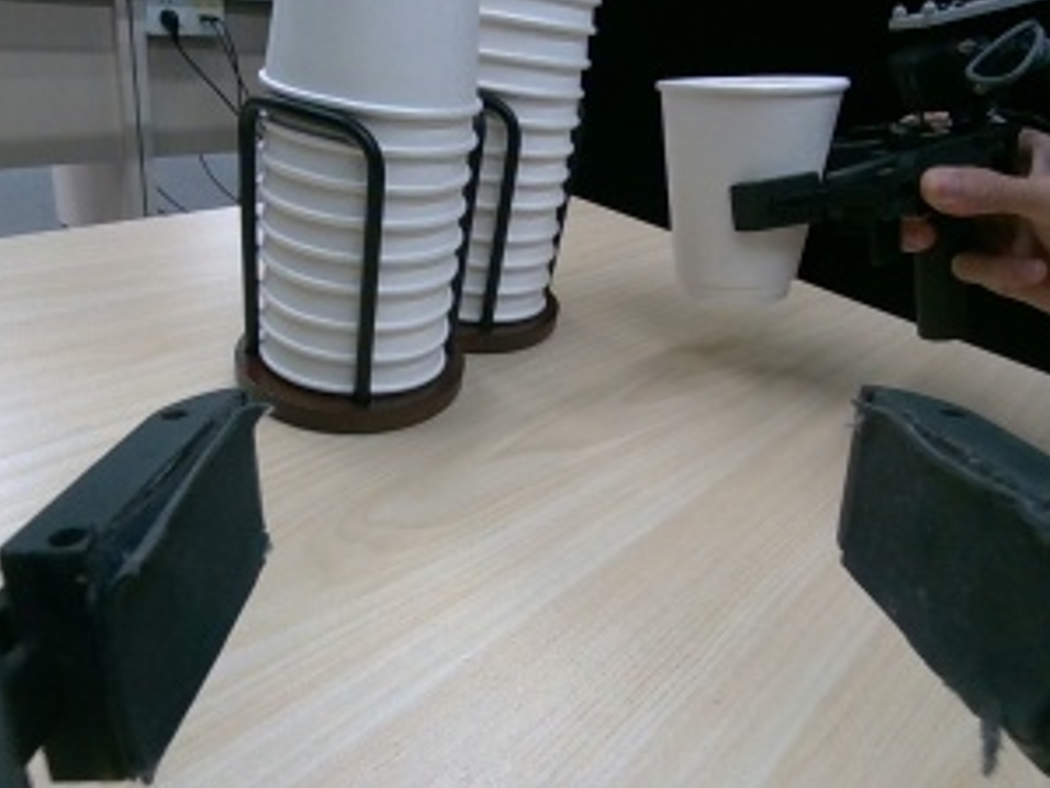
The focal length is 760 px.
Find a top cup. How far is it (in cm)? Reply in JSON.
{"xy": [372, 29], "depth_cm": 24.7}
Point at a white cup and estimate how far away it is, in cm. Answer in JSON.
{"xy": [747, 124], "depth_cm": 34.5}
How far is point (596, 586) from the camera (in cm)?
25.4
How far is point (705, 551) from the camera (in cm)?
27.8
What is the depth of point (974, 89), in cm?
32.5
